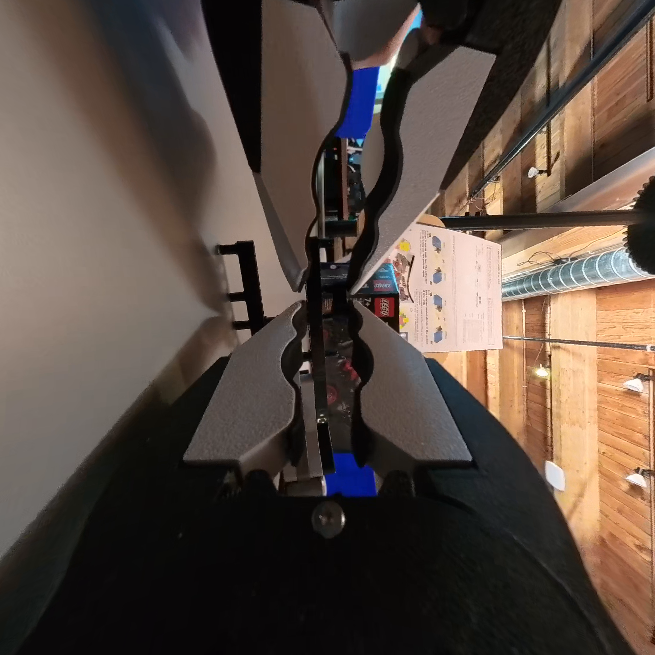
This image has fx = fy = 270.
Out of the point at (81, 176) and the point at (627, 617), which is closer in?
the point at (81, 176)
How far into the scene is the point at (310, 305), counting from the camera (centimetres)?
14.2 cm
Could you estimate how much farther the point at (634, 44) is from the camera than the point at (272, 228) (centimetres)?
244.6 cm
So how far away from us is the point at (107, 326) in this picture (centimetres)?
7.4 cm
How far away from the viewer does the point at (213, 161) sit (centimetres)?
13.4 cm
